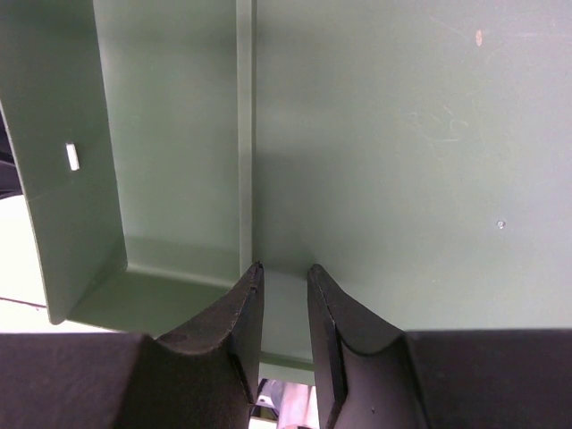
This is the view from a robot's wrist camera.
- straight-line distance the surface at column 487, row 73 to the surface at column 10, row 163: 8 inches
- depth at the surface at column 42, row 97: 7 inches
- distance from the surface at column 362, row 33 to the surface at column 42, row 97: 6 inches
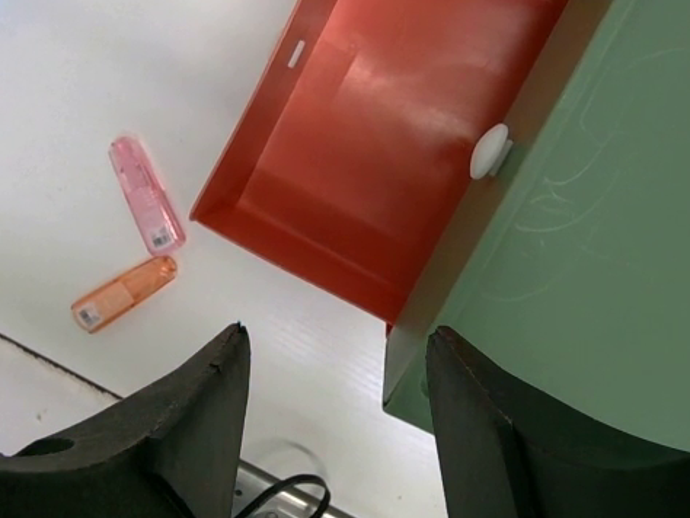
- straight-line distance the surface at column 616, row 205 to the surface at column 152, row 184: 12 inches
- depth at the surface at column 681, row 386: 7 inches
- distance from the surface at column 648, row 317 to the surface at column 382, row 467: 12 inches
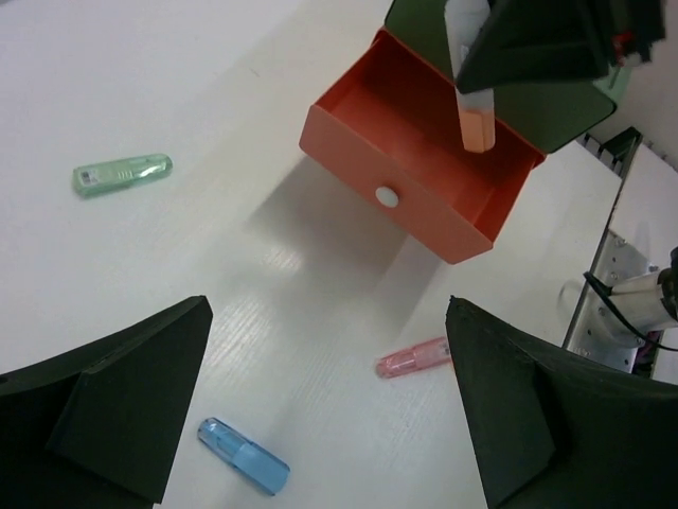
- straight-line distance the surface at column 311, row 449 to the surface at column 194, row 425: 4 inches
- depth at the surface at column 194, row 425: 14 inches
- distance from the surface at column 93, row 195 to the surface at column 636, row 140: 30 inches
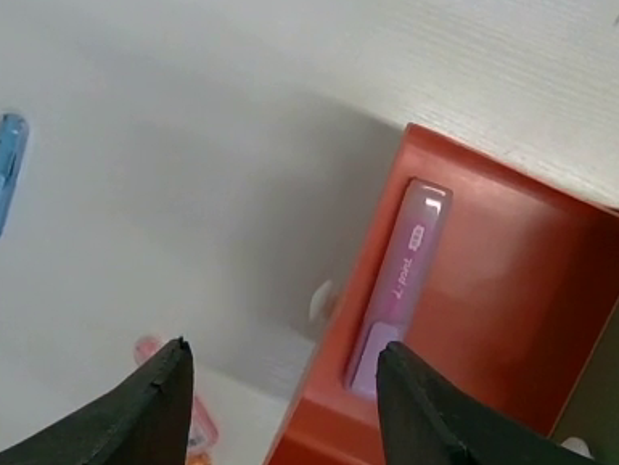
- straight-line distance the surface at column 478, row 193 to the surface at column 118, row 256: 9 inches
- depth at the surface at column 478, row 193: 13 inches
- distance from the surface at column 188, row 100 to the surface at column 399, row 4: 6 inches
